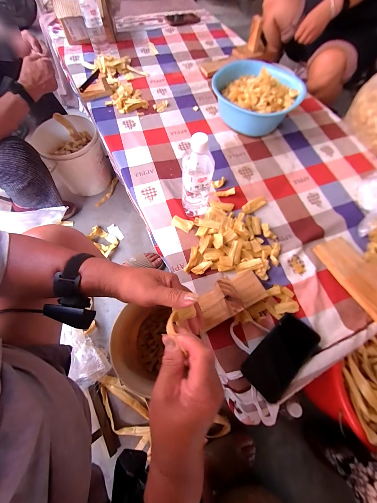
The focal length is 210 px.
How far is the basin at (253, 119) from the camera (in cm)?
67.1
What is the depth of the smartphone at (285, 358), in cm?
40.5
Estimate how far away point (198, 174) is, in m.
0.435
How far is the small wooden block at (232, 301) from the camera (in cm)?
41.6
